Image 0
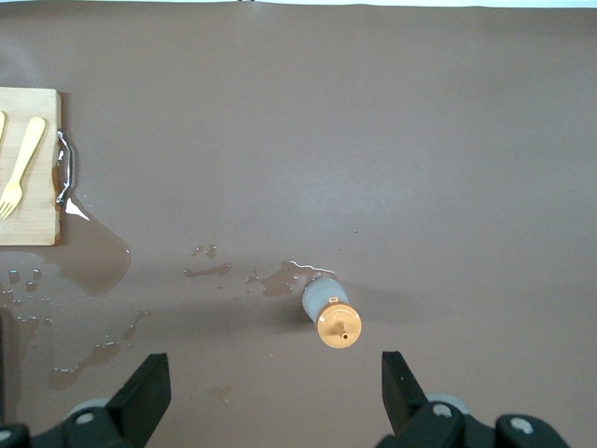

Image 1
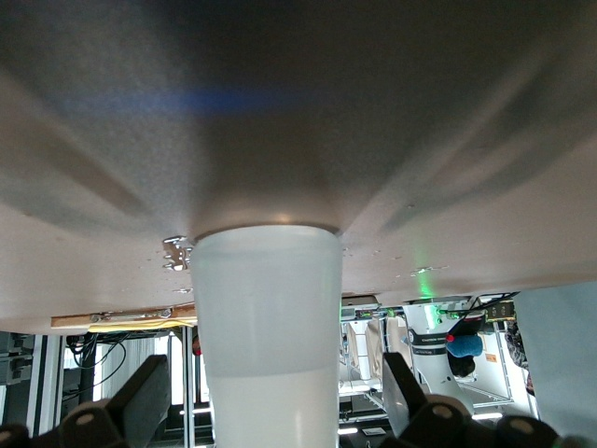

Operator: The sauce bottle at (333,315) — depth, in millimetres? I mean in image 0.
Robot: The depth is 427 mm.
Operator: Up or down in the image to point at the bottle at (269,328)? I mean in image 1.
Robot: Should be up.
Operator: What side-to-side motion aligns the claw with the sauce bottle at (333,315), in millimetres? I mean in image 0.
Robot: Just about 52 mm to the right.
